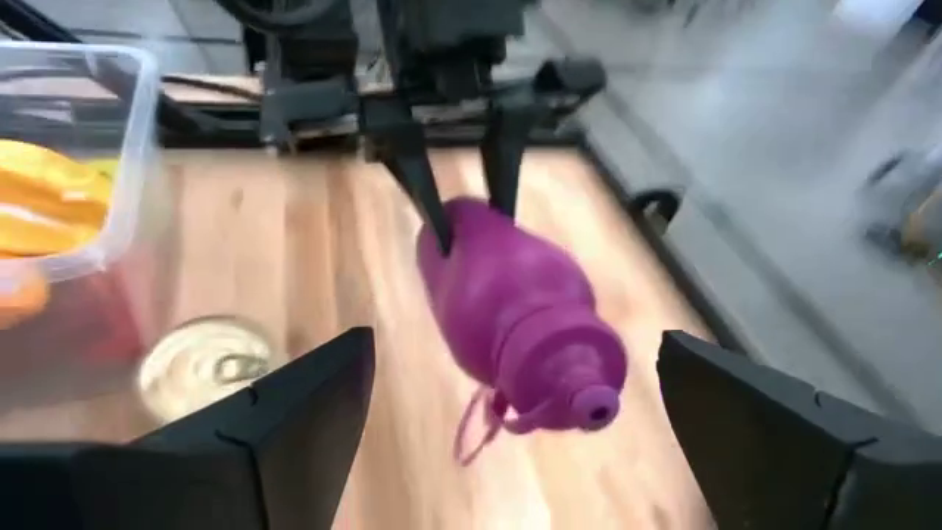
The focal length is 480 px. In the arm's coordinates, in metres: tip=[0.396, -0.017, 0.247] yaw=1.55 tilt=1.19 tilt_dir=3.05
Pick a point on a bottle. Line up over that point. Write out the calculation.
Bottle: at (514, 318)
Spot straight below the gripper: below the image
Error right in the image ≈ 0.016 m
Error up in the image ≈ 0.060 m
Image right, in the arm's axes = (cos(yaw), sin(yaw)) = (cos(1.55), sin(1.55)) = (0.021, 1.000)
Image up, in the arm's axes = (-sin(yaw), cos(yaw)) = (-1.000, 0.021)
Move = error right × image right + error up × image up = 0.016 × (0.021, 1.000) + 0.060 × (-1.000, 0.021) = (-0.060, 0.017) m
Target = tip + move = (0.396, -0.017) + (-0.060, 0.017) = (0.336, 0.000) m
Length of the move = √((-0.060)² + 0.017²) = 0.062 m
Lined up before moving (within 0.02 m)? 0.062 ≥ 0.02, so no
